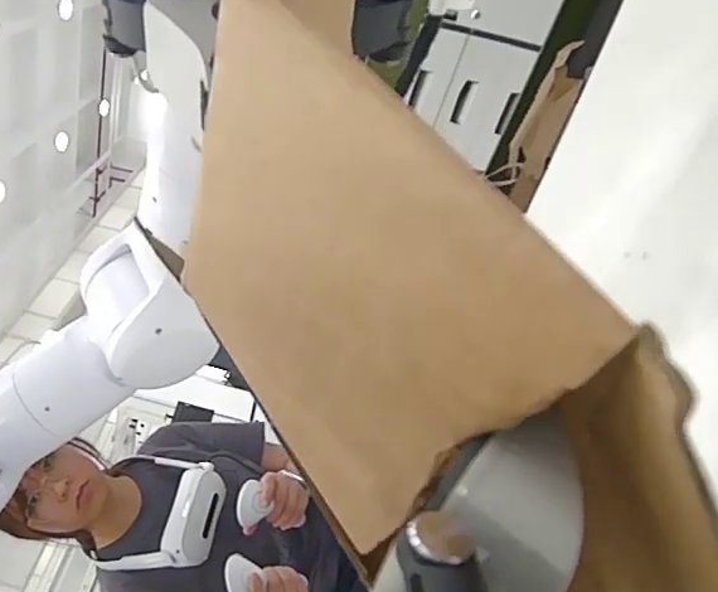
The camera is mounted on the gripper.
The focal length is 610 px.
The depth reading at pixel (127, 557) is 82.7 cm.
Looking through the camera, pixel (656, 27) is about 49.9 cm away.
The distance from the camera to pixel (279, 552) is 86.9 cm.
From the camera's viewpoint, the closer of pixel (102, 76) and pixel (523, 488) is pixel (523, 488).
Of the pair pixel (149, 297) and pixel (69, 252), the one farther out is pixel (69, 252).
